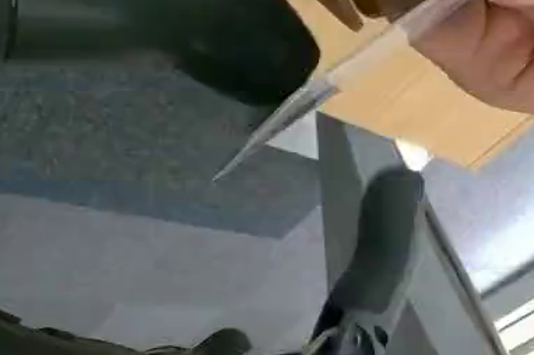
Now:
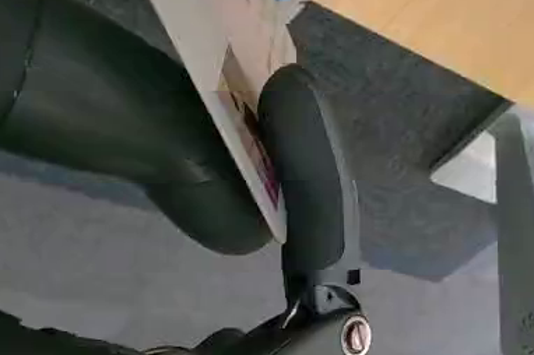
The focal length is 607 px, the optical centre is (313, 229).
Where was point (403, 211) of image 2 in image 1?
[238, 174]
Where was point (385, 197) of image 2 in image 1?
[219, 162]
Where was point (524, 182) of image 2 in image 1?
[342, 140]
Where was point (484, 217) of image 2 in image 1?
[316, 175]
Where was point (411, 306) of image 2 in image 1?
[258, 265]
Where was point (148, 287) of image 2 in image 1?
out of view
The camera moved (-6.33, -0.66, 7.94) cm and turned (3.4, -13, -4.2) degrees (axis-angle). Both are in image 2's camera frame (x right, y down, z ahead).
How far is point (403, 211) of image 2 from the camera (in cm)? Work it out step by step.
In image 1: (238, 174)
Lens distortion: small
Without the rotation = (238, 174) rotated by (-3.4, 13, 4.2) degrees = (379, 210)
Disparity in x = 379 - 403 = -24 px
Pixels from centre = 379 - 313 = 66 px
Depth = (focal length · move right - pixels from centre · move ahead) / disparity = (607 · (-6.33) - 66 · 7.94) / (-24) = (-3842.31 - 524.04) / (-24) = -4366.35 / (-24) = 181.9 cm
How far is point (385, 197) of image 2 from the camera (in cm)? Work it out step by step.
In image 1: (219, 162)
Lens distortion: small
Without the rotation = (219, 162) rotated by (-3.4, 13, 4.2) degrees = (361, 197)
Disparity in x = 361 - 385 = -24 px
Pixels from centre = 361 - 313 = 48 px
Depth = (focal length · move right - pixels from centre · move ahead) / disparity = (607 · (-6.33) - 48 · 7.94) / (-24) = (-3842.31 - 381.12) / (-24) = -4223.43 / (-24) = 176.0 cm
